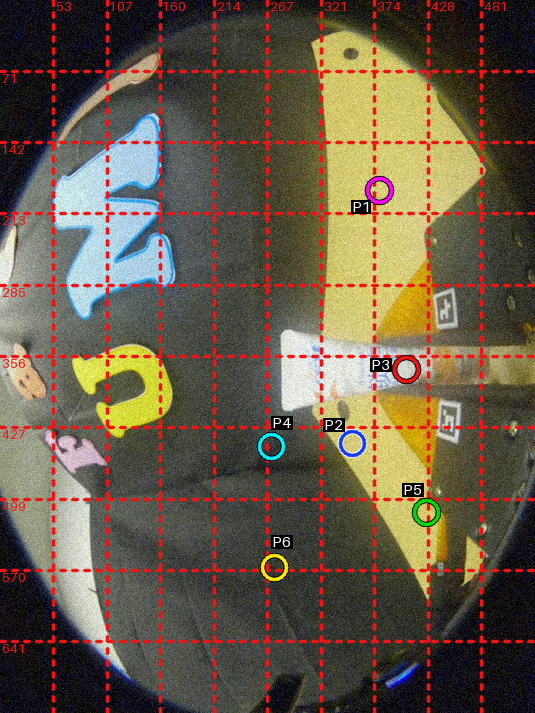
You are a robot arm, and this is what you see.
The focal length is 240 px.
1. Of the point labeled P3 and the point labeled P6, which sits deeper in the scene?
The point labeled P6.
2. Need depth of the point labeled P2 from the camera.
51.2 cm.
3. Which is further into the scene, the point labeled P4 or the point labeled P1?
The point labeled P4.
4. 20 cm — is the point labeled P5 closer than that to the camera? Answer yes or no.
No.
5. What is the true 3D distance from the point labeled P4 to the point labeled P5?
64.1 cm.
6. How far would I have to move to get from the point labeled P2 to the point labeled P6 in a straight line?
58.9 cm.
